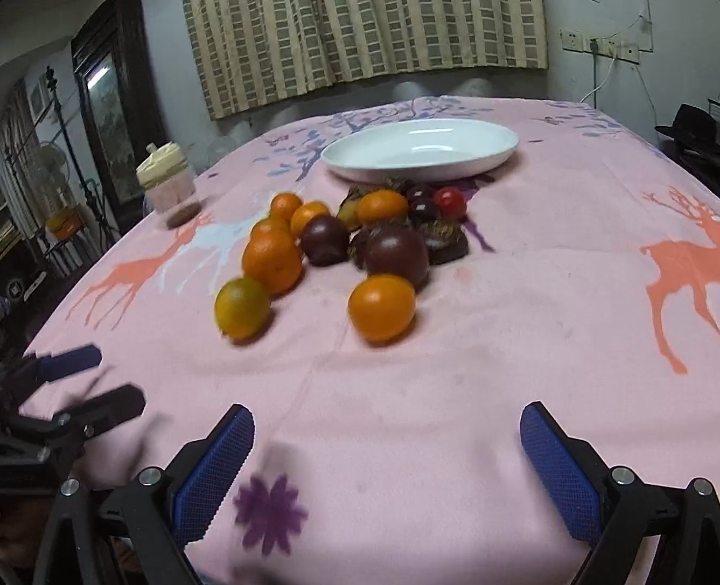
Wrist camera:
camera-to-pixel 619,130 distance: 400 millimeters
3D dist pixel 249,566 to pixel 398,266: 171 millimeters
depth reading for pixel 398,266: 194 millimeters
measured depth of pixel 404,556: 83 millimeters
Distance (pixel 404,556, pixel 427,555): 8 millimeters
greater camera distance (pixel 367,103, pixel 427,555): pixel 367,103
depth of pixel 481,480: 99 millimeters
